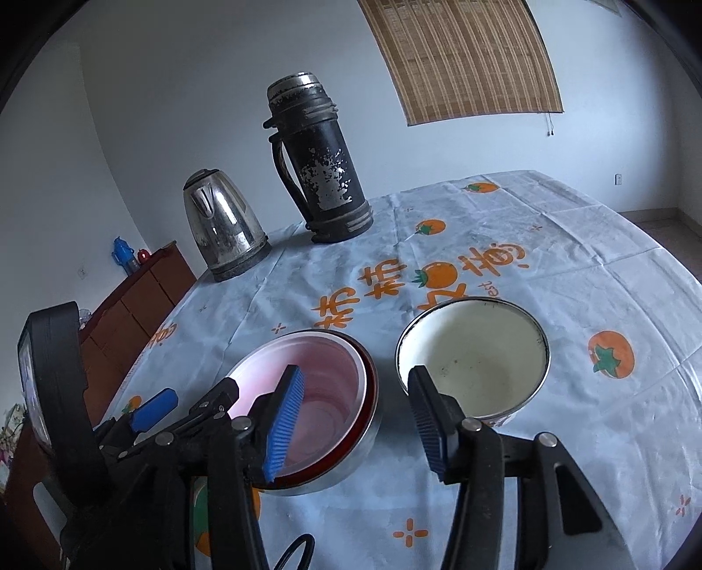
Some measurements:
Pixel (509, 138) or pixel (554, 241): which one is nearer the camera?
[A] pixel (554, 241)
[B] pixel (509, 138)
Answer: [A] pixel (554, 241)
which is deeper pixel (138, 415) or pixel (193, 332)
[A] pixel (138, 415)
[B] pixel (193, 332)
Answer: [B] pixel (193, 332)
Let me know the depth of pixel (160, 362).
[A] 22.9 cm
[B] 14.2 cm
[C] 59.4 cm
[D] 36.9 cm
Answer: [D] 36.9 cm
